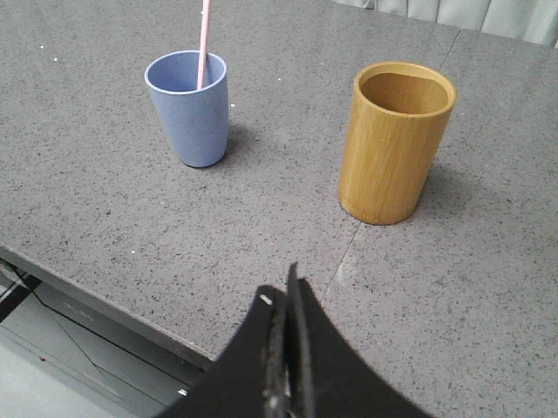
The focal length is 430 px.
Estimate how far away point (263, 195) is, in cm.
45.0
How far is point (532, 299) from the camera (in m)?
0.366
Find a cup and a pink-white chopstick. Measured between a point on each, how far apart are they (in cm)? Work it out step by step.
Cup: pixel (193, 115), depth: about 41.2 cm
Pink-white chopstick: pixel (202, 37), depth: about 43.1 cm
Offset in the image plane: about 8.2 cm
Depth offset = 43.1 - 41.2 = 1.9 cm
Total distance = sqrt(offset in the image plane^2 + depth offset^2) = sqrt(8.2^2 + 1.9^2) = 8.4 cm
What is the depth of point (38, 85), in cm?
59.2
